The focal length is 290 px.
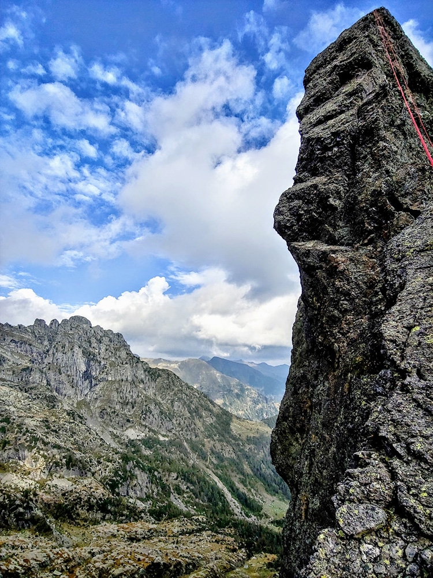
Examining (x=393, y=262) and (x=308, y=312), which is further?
(x=308, y=312)

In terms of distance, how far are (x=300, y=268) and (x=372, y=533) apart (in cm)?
1540

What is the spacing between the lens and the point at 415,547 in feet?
23.7

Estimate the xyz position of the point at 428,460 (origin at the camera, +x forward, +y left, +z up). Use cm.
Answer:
(849, -617, -500)

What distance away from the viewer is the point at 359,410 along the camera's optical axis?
1176 cm

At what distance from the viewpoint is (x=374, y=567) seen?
7.27 m

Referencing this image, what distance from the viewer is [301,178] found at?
22781 millimetres

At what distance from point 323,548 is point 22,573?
86297 mm

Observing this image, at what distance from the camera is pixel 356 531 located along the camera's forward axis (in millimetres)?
8125

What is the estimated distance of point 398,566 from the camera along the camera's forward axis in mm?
7086

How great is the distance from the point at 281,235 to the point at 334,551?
18.6 meters

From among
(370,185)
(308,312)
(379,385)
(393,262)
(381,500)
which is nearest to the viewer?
(381,500)

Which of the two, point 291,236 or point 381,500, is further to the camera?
point 291,236

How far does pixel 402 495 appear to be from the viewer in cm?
823

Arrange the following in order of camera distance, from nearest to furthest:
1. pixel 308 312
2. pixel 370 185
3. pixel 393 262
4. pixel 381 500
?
1. pixel 381 500
2. pixel 393 262
3. pixel 370 185
4. pixel 308 312

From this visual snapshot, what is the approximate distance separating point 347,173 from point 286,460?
75.4 feet

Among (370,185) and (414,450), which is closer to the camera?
(414,450)

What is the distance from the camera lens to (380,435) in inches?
385

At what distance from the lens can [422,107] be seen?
23.2 meters

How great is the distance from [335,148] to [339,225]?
5.85 metres

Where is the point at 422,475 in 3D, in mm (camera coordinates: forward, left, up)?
(8383, -5930, -5366)

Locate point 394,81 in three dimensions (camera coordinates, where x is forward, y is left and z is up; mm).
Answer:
(22422, -13686, 15904)

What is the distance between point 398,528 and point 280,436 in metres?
19.1
